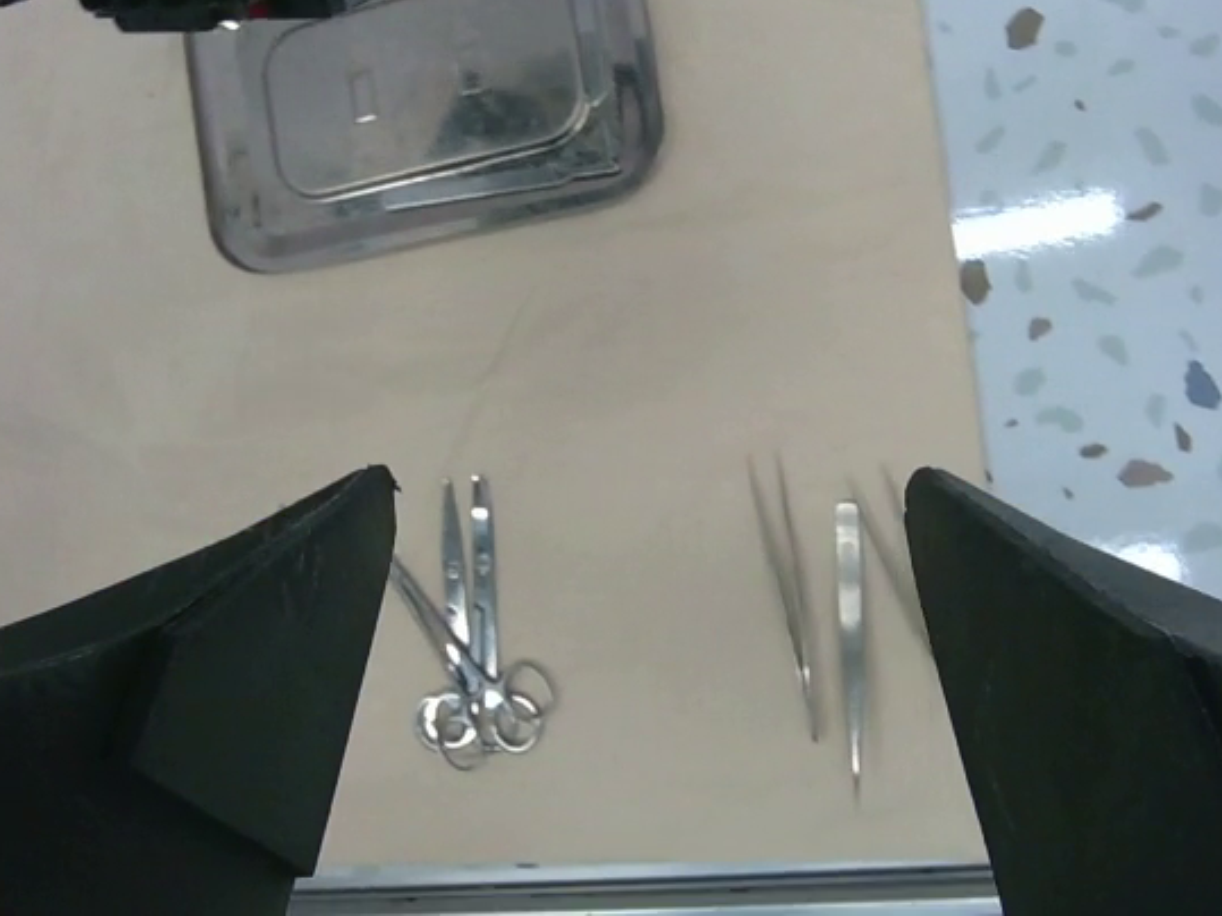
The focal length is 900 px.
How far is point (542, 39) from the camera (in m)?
0.431
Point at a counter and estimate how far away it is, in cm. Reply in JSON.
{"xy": [1139, 168], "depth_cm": 37.8}
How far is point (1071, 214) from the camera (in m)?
0.384
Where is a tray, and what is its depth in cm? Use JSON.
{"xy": [436, 78], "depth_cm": 44.3}
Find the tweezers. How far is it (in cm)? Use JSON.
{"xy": [849, 622], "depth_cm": 40.2}
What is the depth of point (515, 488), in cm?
43.6
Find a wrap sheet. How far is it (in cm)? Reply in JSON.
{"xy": [708, 280], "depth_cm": 41.5}
